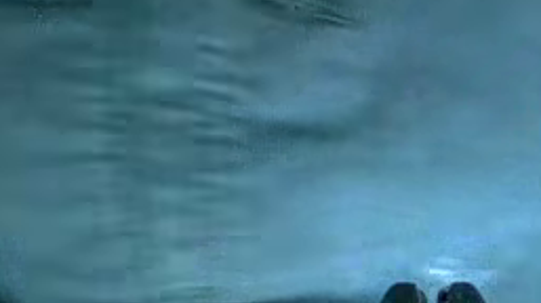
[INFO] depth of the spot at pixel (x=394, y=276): 207mm
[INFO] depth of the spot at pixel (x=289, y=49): 177mm
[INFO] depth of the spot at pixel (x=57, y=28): 174mm
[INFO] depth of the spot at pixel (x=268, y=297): 208mm
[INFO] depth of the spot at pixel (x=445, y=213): 200mm
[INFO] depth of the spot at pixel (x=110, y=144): 187mm
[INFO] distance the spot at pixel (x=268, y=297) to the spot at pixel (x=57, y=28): 93mm
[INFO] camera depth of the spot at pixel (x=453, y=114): 186mm
